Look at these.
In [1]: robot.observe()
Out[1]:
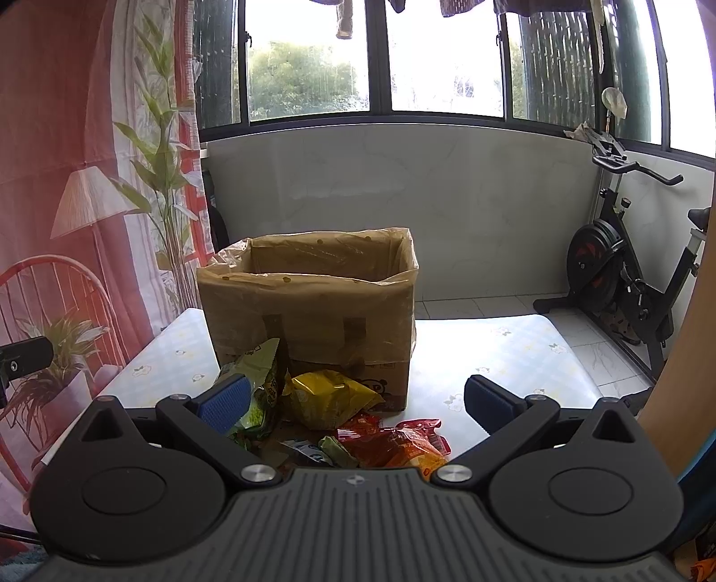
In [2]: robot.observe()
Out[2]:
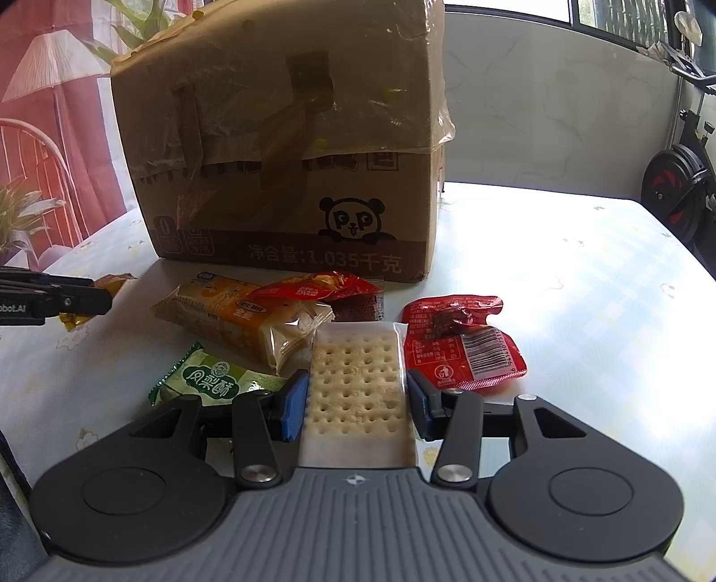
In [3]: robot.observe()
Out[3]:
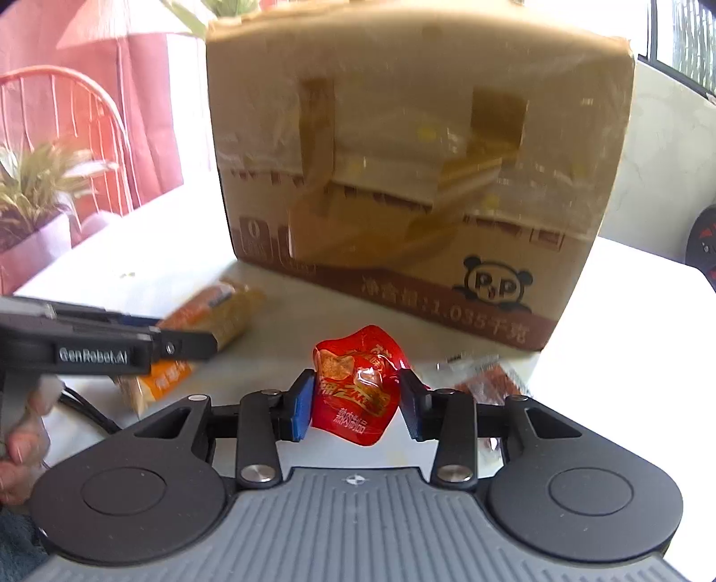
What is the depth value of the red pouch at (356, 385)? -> The camera is separated from the red pouch at (356, 385) by 0.13 m.
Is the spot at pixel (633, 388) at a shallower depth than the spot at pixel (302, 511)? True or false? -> False
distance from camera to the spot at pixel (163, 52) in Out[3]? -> The spot at pixel (163, 52) in Out[3] has a depth from the camera of 0.40 m.
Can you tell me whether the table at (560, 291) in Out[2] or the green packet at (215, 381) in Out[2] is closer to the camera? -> Of the table at (560, 291) in Out[2] and the green packet at (215, 381) in Out[2], the one in front from the camera's view is the green packet.
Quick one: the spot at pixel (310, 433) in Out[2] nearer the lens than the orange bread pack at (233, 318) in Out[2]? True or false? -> True
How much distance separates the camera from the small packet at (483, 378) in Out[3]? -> The small packet at (483, 378) in Out[3] lies at roughly 0.20 m from the camera.
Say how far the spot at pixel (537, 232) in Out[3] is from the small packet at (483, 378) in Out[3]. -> The 3D distance between the spot at pixel (537, 232) in Out[3] and the small packet at (483, 378) in Out[3] comes to 0.10 m.
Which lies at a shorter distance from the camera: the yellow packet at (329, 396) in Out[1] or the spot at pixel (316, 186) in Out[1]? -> In the depth comparison of the yellow packet at (329, 396) in Out[1] and the spot at pixel (316, 186) in Out[1], the closer one is the yellow packet at (329, 396) in Out[1].
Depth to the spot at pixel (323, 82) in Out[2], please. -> The camera sees the spot at pixel (323, 82) in Out[2] at a depth of 0.17 m.
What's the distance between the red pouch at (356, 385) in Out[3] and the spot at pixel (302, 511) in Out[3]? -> Straight-line distance, the red pouch at (356, 385) in Out[3] to the spot at pixel (302, 511) in Out[3]: 0.08 m.
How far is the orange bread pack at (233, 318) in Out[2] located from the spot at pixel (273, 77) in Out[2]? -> The 3D distance between the orange bread pack at (233, 318) in Out[2] and the spot at pixel (273, 77) in Out[2] comes to 0.15 m.
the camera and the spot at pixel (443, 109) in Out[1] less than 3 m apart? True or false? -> True
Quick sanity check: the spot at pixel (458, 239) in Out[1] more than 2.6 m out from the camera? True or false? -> False
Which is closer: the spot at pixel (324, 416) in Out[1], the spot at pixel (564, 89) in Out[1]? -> Checking the spot at pixel (324, 416) in Out[1] against the spot at pixel (564, 89) in Out[1], the one with less depth is the spot at pixel (324, 416) in Out[1].
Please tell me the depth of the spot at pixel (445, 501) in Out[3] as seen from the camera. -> From the lens, the spot at pixel (445, 501) in Out[3] is about 0.05 m away.
